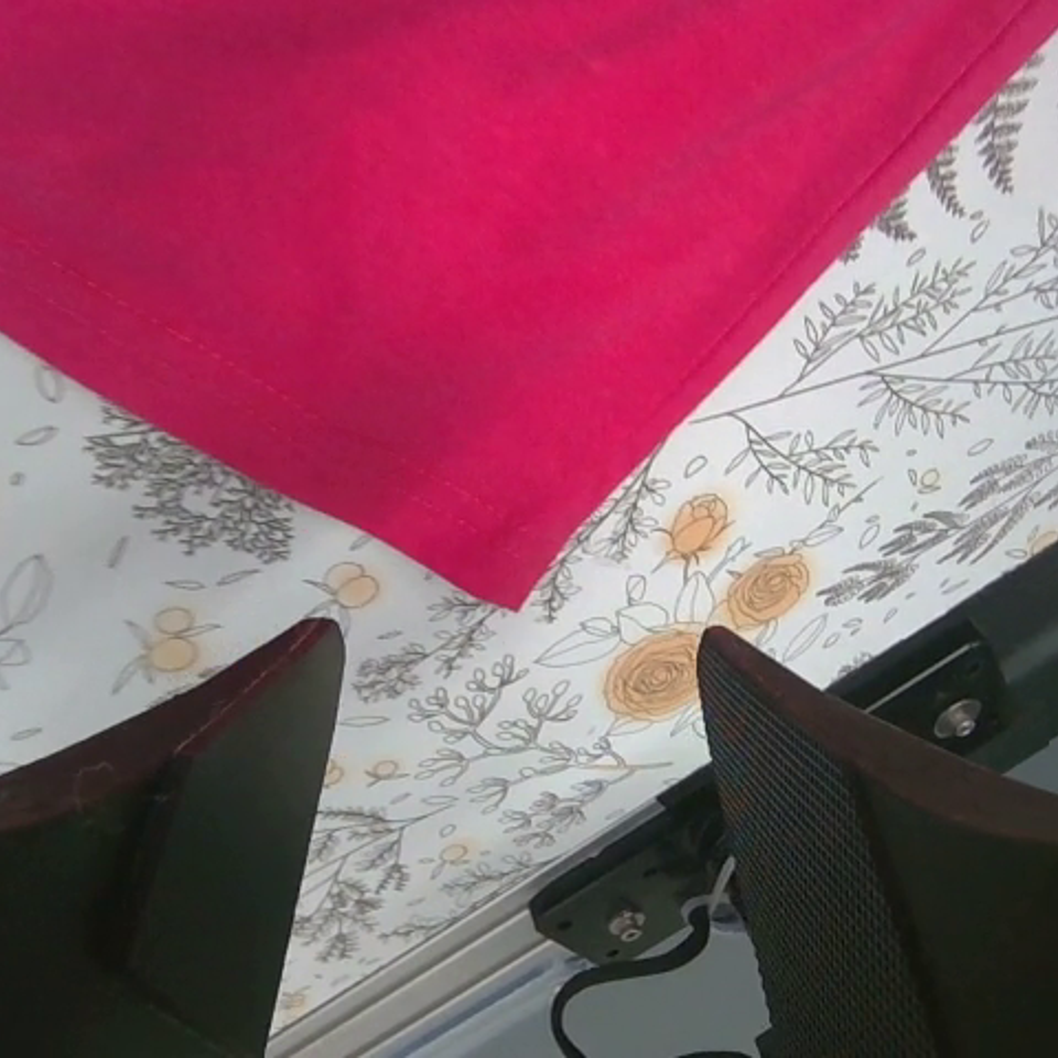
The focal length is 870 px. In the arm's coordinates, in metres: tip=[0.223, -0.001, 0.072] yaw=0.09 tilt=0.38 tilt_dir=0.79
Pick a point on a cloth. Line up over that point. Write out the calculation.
Cloth: pixel (422, 258)
Where the gripper would land: (435, 458)
Offset right in the picture ~ 0.000 m
Offset up in the picture ~ 0.046 m
Picture right, in the arm's axes = (cos(yaw), sin(yaw)) = (cos(0.09), sin(0.09)) = (0.996, 0.090)
Picture up, in the arm's axes = (-sin(yaw), cos(yaw)) = (-0.090, 0.996)
Move = offset right * picture right + offset up * picture up = 0.000 * (0.996, 0.090) + 0.046 * (-0.090, 0.996) = (-0.004, 0.046) m
New position = tip + move = (0.223, -0.001) + (-0.004, 0.046) = (0.219, 0.045) m
Distance to move = sqrt((-0.004)**2 + 0.046**2) = 0.046 m
Lined up before the move (within 0.02 m)? 0.046 >= 0.02, so no
